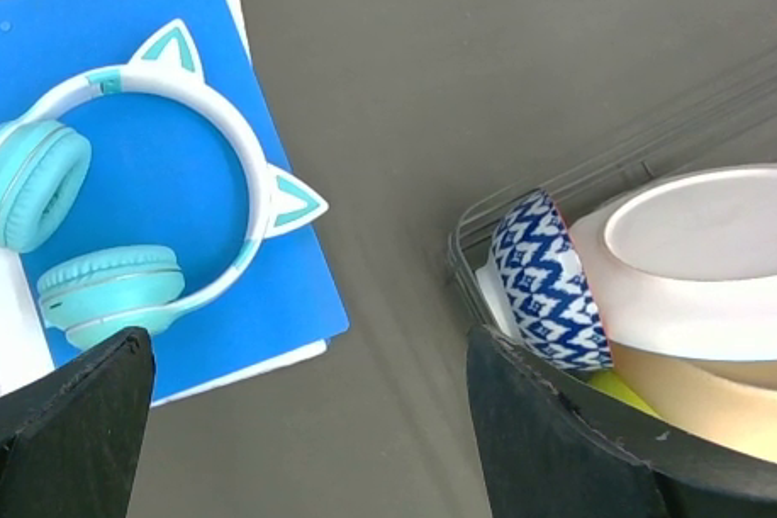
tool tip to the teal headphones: 0.305 m
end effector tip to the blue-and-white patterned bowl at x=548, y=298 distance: 0.252 m
